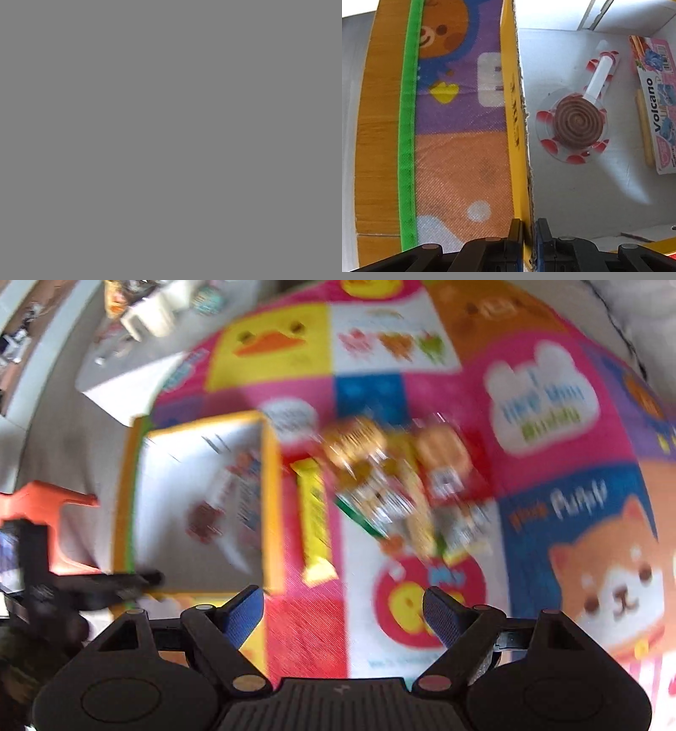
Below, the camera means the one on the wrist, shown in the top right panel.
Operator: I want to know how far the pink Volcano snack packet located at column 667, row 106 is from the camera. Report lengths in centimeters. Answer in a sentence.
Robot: From the viewpoint of this photo, the pink Volcano snack packet located at column 667, row 106 is 21.1 cm away.
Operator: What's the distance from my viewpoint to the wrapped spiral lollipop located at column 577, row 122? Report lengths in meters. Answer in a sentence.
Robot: From the viewpoint of this photo, the wrapped spiral lollipop located at column 577, row 122 is 0.210 m away.
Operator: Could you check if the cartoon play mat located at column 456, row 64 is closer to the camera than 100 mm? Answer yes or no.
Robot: no
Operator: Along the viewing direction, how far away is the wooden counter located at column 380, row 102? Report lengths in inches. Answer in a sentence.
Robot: The wooden counter located at column 380, row 102 sits 8.6 in from the camera.
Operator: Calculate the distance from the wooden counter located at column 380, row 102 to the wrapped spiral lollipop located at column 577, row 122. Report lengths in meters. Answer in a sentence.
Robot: In the real scene, the wooden counter located at column 380, row 102 and the wrapped spiral lollipop located at column 577, row 122 are separated by 0.158 m, point to point.
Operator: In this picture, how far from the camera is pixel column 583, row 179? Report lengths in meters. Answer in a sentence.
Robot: The estimated depth of pixel column 583, row 179 from the camera is 0.213 m.
